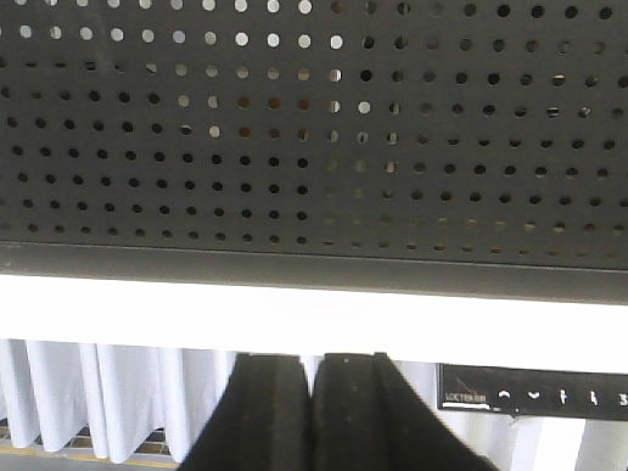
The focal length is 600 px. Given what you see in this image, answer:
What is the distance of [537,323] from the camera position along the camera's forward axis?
0.348 m

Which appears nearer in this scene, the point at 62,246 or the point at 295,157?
the point at 295,157

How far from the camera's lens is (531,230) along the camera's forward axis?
0.341 m

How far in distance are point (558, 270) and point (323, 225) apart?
0.138m

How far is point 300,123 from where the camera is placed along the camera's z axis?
0.322 meters

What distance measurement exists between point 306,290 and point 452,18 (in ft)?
0.566

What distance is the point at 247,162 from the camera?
33.4 centimetres

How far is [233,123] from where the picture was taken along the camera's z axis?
0.325m

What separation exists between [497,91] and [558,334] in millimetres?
141

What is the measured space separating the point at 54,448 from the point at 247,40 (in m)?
1.281

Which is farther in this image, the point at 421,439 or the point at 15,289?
the point at 15,289

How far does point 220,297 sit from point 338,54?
6.24 inches

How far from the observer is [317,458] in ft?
0.264

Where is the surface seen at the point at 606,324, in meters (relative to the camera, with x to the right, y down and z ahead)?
(0.167, 0.051, 0.347)

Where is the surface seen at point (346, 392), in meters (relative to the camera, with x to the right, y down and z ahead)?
(0.005, 0.025, 0.096)

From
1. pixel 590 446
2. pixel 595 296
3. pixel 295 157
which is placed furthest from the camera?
pixel 590 446

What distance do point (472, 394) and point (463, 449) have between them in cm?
28.4

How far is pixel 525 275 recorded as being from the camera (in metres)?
0.354

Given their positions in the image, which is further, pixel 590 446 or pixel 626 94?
pixel 590 446

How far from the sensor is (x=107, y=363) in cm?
120.2

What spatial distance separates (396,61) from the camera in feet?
1.002

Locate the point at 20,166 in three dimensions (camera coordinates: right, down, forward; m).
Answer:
(-0.167, -0.040, 0.345)

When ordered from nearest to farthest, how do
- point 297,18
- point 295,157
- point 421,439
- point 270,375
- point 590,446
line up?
1. point 421,439
2. point 270,375
3. point 297,18
4. point 295,157
5. point 590,446
